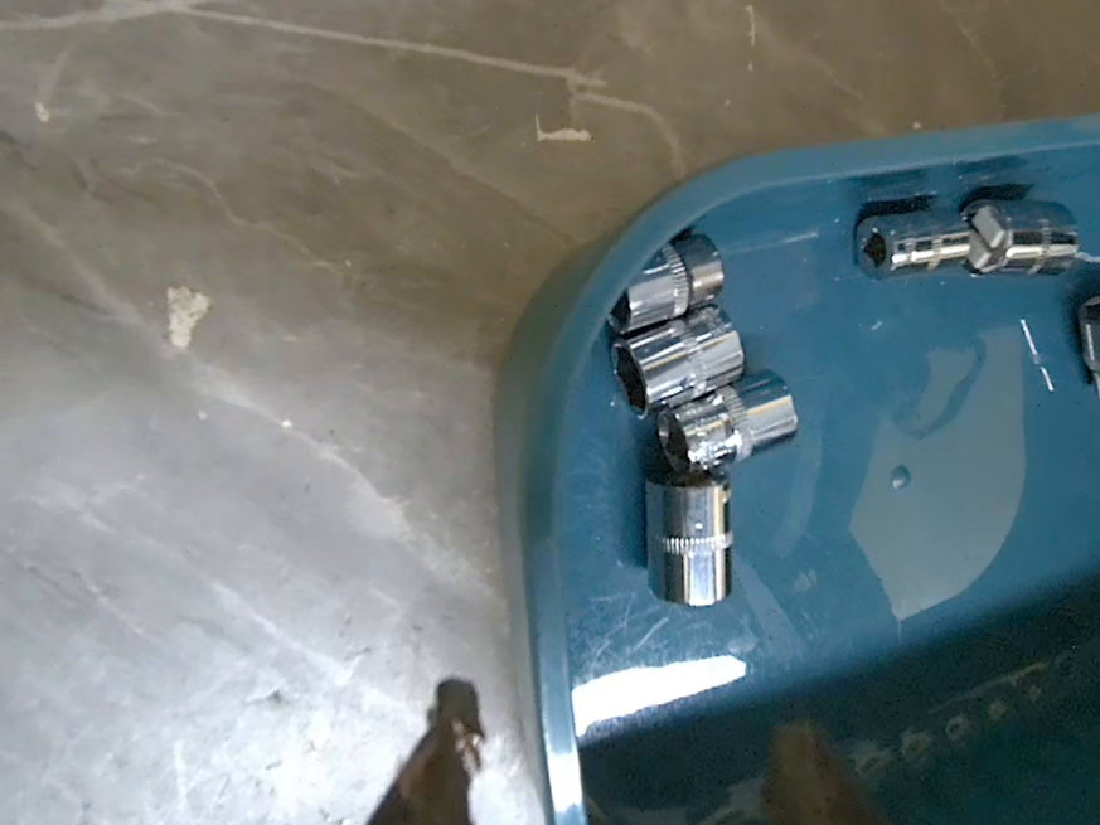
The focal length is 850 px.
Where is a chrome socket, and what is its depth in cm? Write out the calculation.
Location: (744, 415)
Opposite edges: (665, 452), (792, 397)
Apparent size = sqrt((792 - 665)^2 + (452 - 397)^2) = 138 px
Actual size: about 3.2 cm
Distance from the camera = focal length * actual size / apparent size = 850 * 3.2 / 138 = 19.7 cm
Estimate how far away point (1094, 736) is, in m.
0.23
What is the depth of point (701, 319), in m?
0.19
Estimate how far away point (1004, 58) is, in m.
0.24
